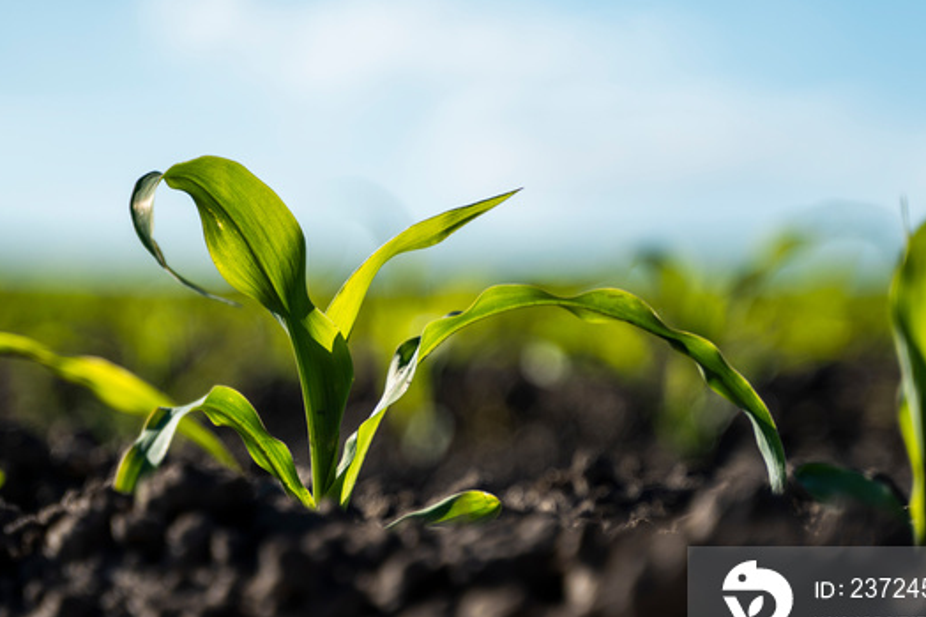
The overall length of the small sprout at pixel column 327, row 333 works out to 17.5 centimeters.
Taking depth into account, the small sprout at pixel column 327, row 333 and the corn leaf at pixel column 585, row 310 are 7.2 centimeters apart.
